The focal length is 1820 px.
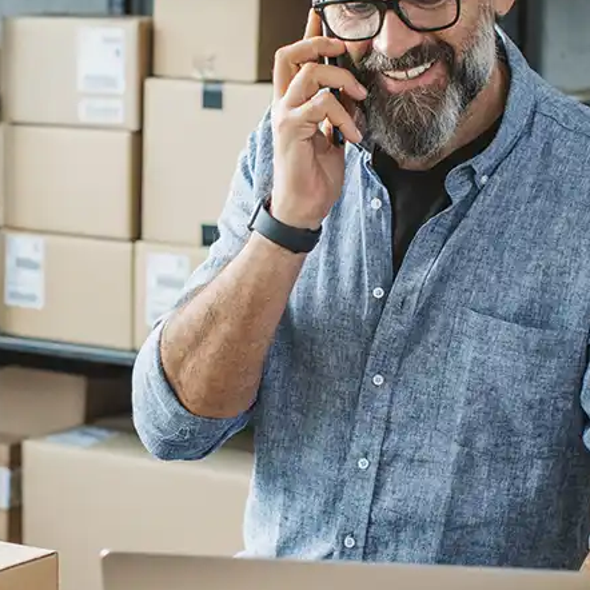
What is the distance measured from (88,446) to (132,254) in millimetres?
371

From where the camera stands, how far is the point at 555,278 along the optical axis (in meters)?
1.83

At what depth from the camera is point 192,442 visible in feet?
6.30

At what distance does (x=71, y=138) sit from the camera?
3359mm

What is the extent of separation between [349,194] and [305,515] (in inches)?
13.6

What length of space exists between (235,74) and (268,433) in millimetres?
1364

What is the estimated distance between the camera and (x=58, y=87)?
11.0 feet

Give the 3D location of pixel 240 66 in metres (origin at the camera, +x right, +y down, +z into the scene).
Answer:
(-0.09, -0.40, 3.17)

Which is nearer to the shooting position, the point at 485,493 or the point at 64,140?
the point at 485,493

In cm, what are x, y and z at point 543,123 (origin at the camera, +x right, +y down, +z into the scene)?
(26, -18, 190)

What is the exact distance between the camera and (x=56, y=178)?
339cm

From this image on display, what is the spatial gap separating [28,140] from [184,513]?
30.0 inches

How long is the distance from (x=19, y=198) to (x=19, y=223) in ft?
0.16

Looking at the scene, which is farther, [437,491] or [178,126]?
[178,126]

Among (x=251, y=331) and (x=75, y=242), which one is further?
(x=75, y=242)

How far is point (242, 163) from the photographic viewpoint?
2.01 metres

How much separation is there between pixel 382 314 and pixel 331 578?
2.04 feet

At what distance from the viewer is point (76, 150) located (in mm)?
3357

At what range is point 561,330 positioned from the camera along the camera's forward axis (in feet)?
5.99

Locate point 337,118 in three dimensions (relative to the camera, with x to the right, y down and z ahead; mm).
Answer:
(42, -175, 1796)

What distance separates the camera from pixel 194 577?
1.31 meters
